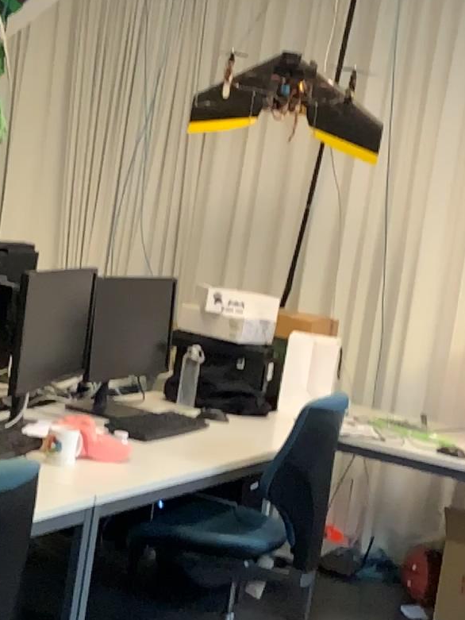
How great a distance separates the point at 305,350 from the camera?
4974 mm

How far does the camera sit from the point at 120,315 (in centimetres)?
464

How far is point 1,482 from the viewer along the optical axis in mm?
2498

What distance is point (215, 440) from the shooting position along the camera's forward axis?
4.06 meters
